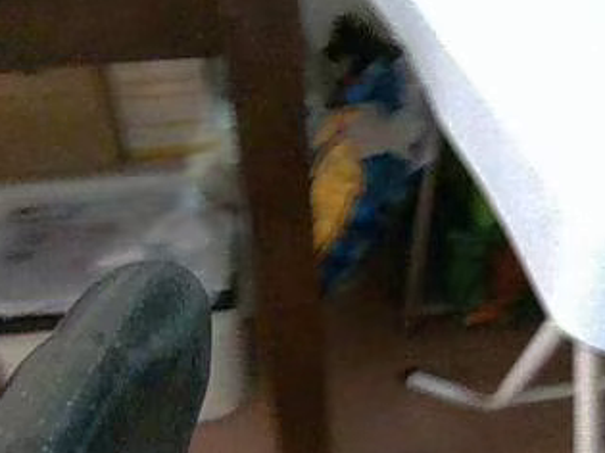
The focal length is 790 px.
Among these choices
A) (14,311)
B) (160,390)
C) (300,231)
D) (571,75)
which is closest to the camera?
(160,390)

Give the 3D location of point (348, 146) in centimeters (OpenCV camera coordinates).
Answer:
(5.8, -9.5, 94.1)

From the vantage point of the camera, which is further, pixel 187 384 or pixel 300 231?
pixel 300 231

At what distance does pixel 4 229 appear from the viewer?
1084 mm

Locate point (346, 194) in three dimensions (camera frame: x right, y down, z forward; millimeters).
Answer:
(56, -38, 953)

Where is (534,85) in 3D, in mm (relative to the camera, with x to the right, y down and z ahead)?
(88, -53, 287)

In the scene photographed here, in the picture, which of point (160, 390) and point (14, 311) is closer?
point (160, 390)

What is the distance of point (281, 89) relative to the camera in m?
0.613

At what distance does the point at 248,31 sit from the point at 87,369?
53.0 cm

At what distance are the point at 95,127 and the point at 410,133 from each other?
43.4 cm

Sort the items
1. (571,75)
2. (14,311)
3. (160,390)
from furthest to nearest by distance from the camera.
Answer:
(14,311) → (571,75) → (160,390)

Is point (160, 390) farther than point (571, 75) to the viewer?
No

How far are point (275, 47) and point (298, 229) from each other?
0.172 m

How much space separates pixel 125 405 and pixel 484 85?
0.807 feet

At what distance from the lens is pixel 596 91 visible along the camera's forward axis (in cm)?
28.0

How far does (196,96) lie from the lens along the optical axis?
112.0cm

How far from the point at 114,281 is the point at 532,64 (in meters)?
0.251

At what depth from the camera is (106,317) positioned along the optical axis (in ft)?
0.272

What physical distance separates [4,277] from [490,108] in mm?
836

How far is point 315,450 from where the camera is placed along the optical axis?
0.861 m

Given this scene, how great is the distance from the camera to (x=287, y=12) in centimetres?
57.3

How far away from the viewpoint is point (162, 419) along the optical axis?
0.084 m

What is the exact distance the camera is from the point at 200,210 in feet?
3.569
